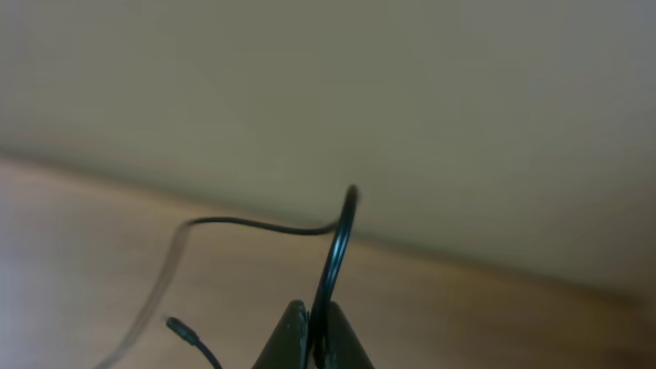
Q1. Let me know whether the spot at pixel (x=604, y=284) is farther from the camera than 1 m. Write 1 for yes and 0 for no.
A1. 0

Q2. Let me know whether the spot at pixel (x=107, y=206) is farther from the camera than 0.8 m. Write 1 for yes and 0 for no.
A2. 0

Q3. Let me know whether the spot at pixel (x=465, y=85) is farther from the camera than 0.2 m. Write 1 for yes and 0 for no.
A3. 1

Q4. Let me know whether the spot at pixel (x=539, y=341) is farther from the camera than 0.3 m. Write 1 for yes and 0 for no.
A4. 1

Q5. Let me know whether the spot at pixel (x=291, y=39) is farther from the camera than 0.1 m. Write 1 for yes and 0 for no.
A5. 1

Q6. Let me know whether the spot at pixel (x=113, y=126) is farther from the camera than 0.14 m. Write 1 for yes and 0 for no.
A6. 1

